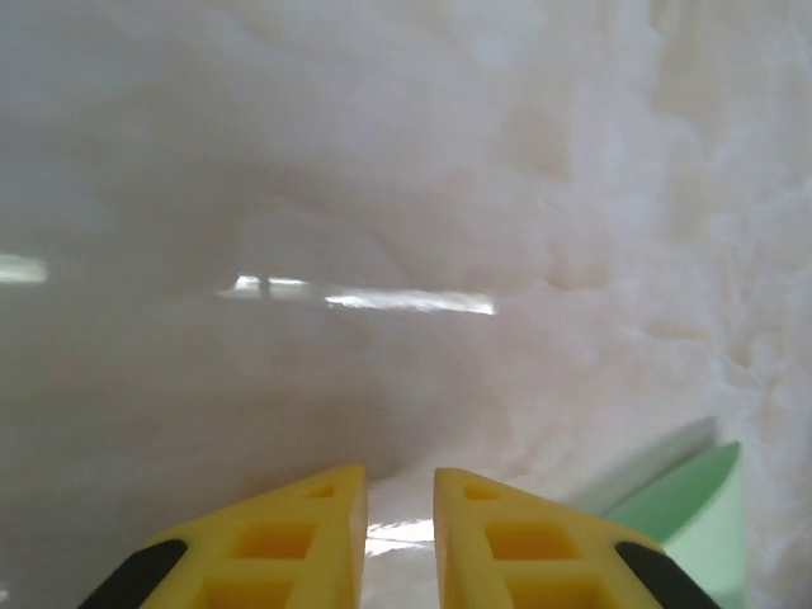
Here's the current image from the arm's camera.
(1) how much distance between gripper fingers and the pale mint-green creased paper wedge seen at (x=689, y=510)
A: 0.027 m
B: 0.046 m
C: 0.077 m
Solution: C
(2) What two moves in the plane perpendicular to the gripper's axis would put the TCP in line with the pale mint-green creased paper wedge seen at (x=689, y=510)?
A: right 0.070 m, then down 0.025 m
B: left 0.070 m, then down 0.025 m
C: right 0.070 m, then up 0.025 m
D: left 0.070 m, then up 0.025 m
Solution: A
